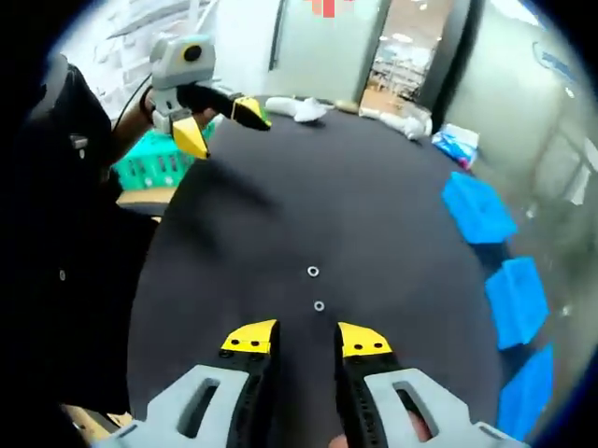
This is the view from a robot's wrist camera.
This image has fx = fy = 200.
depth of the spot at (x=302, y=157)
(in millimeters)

285 mm from the camera.

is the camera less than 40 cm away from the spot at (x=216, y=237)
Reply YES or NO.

YES

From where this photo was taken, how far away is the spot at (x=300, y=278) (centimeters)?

Around 17.0 cm.

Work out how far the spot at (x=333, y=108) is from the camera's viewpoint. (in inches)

That's 18.4 in.

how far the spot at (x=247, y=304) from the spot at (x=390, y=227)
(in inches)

roughly 7.1 in

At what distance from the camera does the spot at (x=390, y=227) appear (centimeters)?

I'd estimate 22.7 cm.

